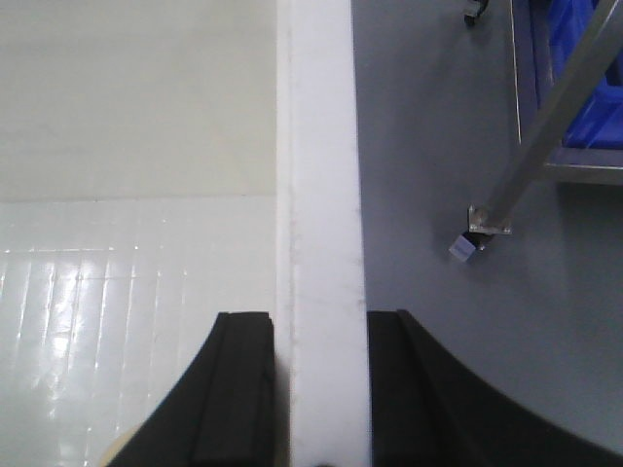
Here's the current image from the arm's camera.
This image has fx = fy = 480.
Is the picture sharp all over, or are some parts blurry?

It is not sharp all over, as the white edge close to the camera looks soft and blurry.

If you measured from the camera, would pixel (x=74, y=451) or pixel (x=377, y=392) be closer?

Pixel (x=377, y=392)

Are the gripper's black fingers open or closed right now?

They look closed or nearly so, with the two black fingers coming close together around the white edge.

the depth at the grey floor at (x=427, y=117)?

Approx. 1389 millimeters

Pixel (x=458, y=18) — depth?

Approx. 1545 millimeters

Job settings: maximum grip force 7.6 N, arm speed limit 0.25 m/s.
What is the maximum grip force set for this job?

The maximum grip force is set to 7.6 N.

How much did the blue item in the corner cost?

Can't tell from a photo.

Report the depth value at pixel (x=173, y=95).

Approx. 219 millimeters

